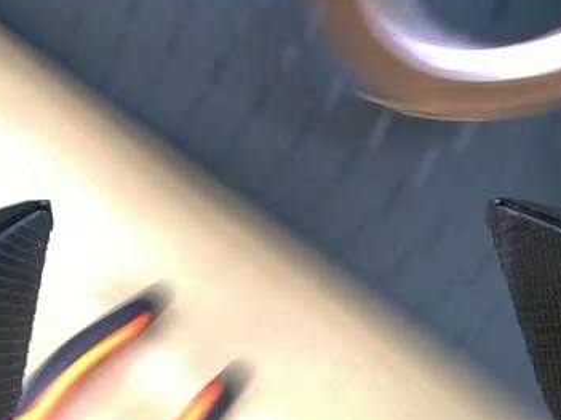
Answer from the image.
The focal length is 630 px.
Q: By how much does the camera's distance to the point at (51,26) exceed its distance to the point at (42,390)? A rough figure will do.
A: ~0.08 m
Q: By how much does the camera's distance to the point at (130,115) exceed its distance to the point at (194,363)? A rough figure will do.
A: ~0.05 m
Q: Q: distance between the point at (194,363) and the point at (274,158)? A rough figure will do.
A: ~0.10 m
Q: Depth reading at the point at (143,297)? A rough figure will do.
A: ~0.27 m
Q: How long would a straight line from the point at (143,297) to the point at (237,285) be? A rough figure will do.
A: ~0.05 m
